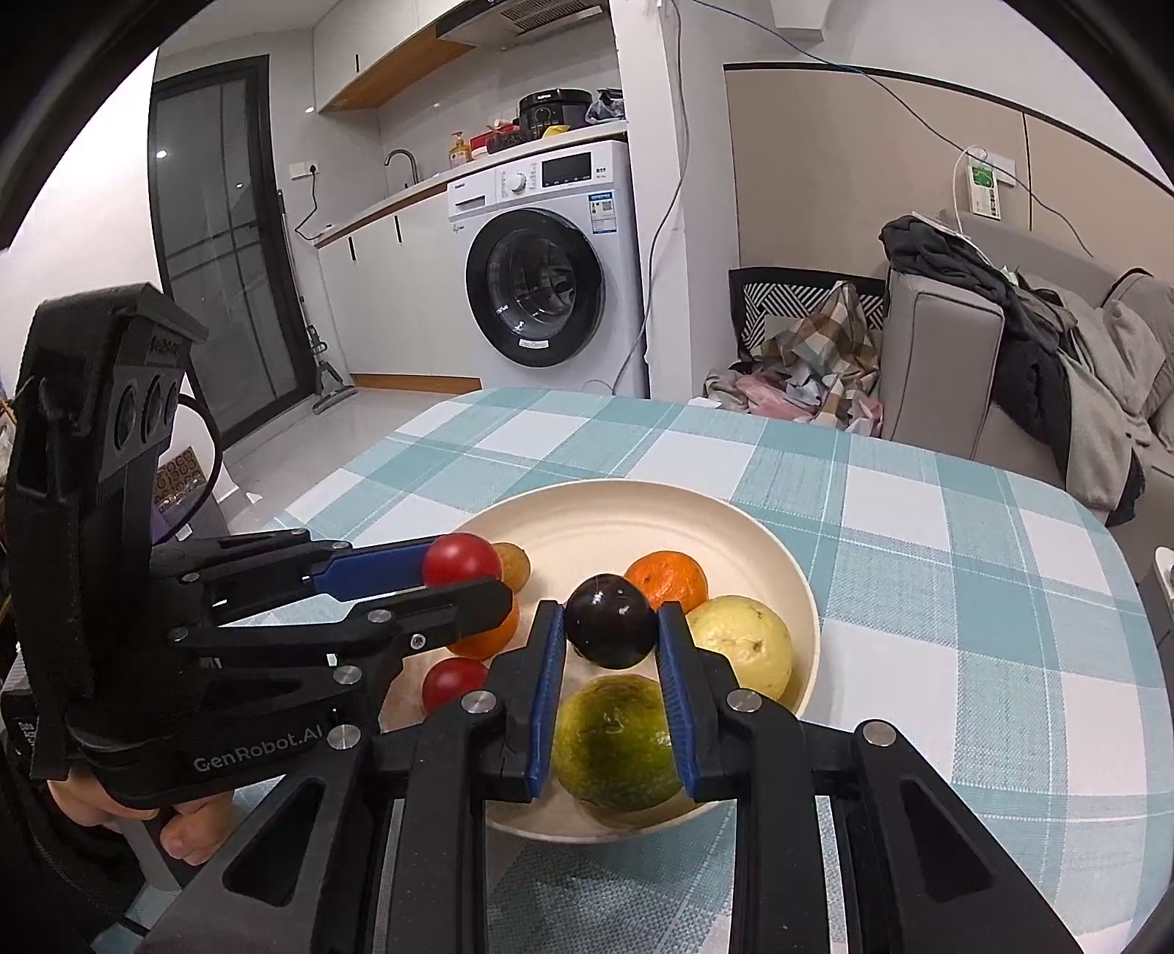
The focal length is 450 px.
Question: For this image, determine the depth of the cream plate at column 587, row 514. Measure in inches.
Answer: 10.4 inches

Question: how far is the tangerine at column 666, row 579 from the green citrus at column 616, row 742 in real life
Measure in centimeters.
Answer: 7.9 centimeters

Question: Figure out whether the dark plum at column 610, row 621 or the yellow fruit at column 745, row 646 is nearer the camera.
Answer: The dark plum

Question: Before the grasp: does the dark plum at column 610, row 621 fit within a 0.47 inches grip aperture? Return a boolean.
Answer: False

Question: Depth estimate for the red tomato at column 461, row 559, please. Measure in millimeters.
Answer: 149 millimeters

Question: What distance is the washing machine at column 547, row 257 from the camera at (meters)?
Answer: 1.290 meters

